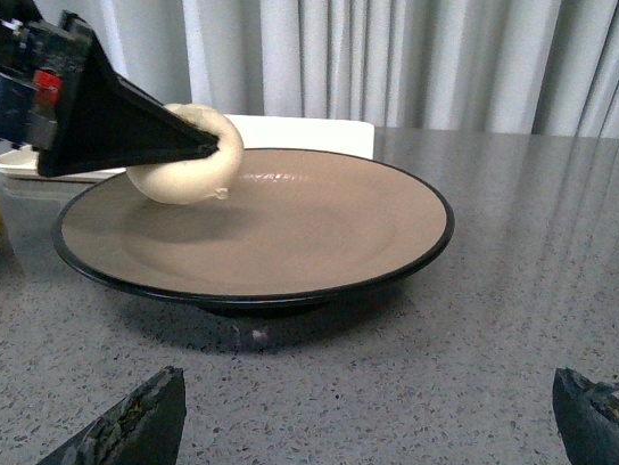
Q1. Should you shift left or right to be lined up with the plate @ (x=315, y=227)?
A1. Should be left.

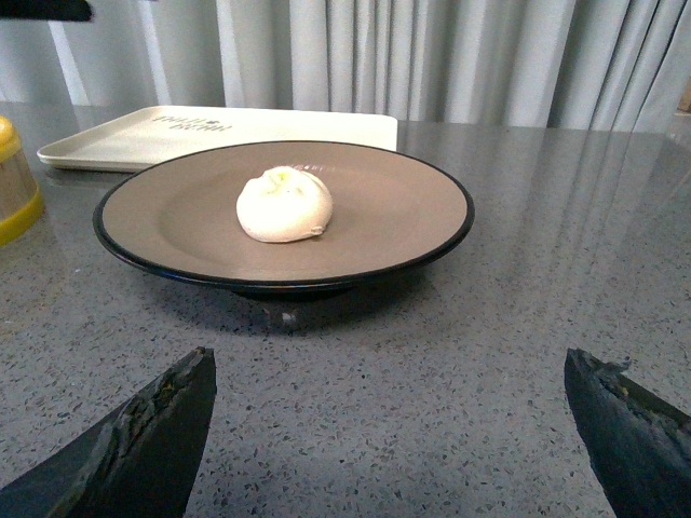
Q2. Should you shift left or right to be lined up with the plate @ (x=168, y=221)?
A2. Should be left.

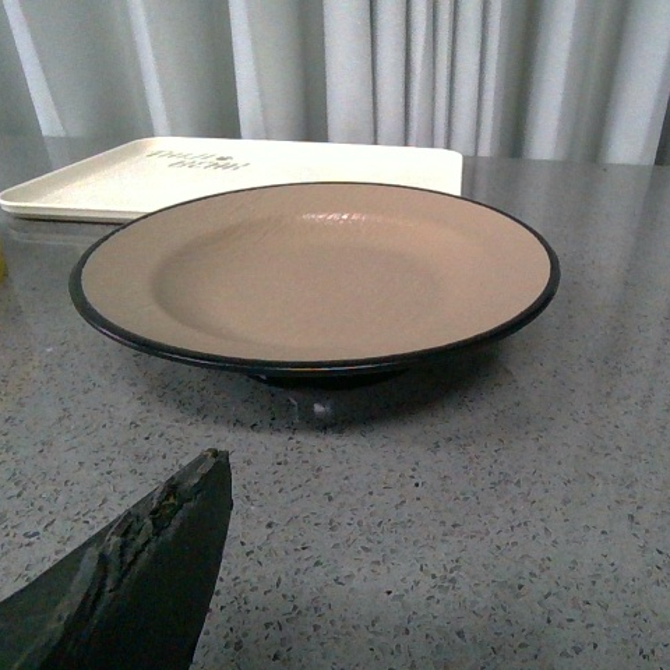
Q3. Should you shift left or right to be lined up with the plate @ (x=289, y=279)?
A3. Should be left.

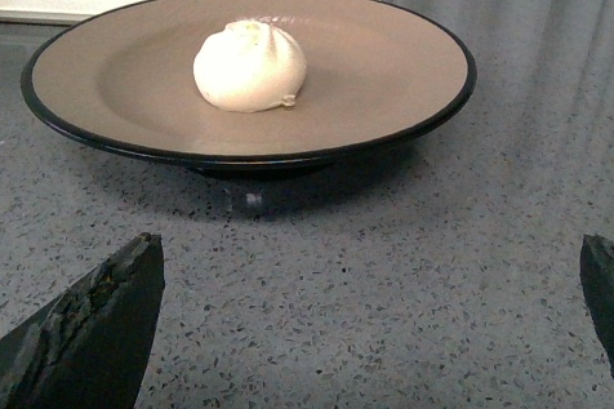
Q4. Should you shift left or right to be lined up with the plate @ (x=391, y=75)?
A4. Should be right.

